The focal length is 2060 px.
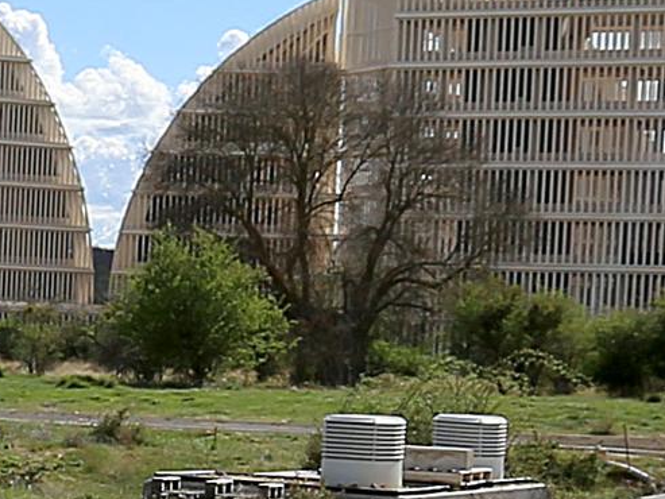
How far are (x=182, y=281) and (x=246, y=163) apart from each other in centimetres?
1547

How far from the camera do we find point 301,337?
6194 cm

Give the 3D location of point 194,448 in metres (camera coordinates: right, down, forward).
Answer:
(-1.90, 2.75, 28.46)

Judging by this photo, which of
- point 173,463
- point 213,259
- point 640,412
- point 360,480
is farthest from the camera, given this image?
point 213,259

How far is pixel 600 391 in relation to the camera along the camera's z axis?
56232 millimetres

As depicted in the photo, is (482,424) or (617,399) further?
(617,399)

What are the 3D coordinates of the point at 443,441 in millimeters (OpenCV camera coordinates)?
(1304, 2265, 24265)

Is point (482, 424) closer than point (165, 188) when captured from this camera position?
Yes

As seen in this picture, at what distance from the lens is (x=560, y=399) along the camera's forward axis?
50.3m

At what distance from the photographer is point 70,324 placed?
69.7m

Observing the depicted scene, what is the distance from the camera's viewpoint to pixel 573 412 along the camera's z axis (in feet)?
139

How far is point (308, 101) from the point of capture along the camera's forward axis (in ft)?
217

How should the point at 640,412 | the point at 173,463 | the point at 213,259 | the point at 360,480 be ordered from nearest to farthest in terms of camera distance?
the point at 360,480 < the point at 173,463 < the point at 640,412 < the point at 213,259

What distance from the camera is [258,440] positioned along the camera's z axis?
31.0 m

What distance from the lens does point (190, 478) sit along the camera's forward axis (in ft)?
69.4

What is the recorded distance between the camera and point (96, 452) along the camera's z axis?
85.5 ft

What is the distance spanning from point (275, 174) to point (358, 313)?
572cm

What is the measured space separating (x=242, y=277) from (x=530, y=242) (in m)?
27.4

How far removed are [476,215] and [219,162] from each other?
32.5 feet

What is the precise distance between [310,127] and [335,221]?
9.45 m

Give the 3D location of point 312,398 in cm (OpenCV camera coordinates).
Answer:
(-45, 333, 4606)

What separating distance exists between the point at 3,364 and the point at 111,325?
852 centimetres

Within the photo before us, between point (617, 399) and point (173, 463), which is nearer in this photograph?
point (173, 463)
